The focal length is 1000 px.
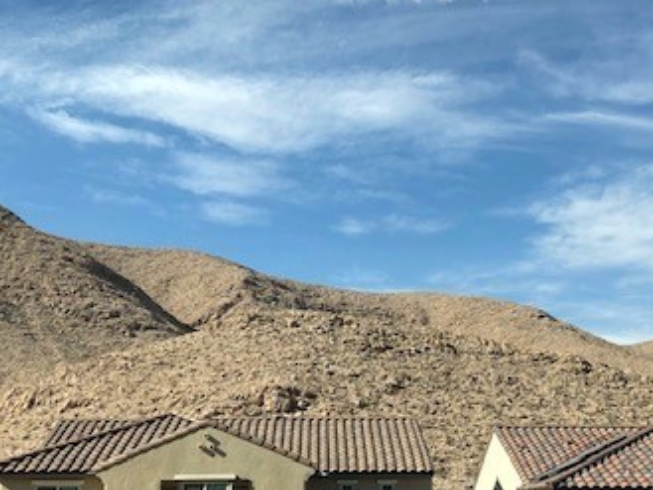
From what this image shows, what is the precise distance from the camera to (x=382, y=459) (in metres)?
30.2

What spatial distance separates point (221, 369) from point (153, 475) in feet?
138

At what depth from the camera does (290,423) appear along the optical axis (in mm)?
33594

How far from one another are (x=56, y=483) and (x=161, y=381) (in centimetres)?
4028

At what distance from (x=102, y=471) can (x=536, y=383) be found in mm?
48709

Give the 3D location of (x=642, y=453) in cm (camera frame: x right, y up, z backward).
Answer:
(867, -574, -2687)

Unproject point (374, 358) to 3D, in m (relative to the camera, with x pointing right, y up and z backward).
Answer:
(3.45, -8.23, -71.59)

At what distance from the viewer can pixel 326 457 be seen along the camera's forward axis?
30300mm

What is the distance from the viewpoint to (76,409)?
6552cm

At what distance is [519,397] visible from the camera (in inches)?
2630

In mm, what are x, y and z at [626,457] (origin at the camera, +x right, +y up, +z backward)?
(8153, -5788, -26617)

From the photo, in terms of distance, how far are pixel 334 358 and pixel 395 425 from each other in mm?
36471

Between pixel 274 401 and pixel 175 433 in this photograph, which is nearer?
pixel 175 433

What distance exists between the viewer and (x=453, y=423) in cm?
6020

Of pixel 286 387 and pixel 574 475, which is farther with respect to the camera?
pixel 286 387

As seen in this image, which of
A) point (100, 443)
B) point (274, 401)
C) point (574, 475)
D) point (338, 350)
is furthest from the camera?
point (338, 350)

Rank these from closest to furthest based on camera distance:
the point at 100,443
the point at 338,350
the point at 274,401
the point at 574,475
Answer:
the point at 574,475
the point at 100,443
the point at 274,401
the point at 338,350

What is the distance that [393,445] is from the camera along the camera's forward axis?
31.5 meters

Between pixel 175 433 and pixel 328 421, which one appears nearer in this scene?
pixel 175 433

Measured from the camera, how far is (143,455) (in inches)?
1061

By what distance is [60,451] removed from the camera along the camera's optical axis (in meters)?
29.1

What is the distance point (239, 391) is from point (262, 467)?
118 ft

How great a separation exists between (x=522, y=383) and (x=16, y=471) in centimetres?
4795
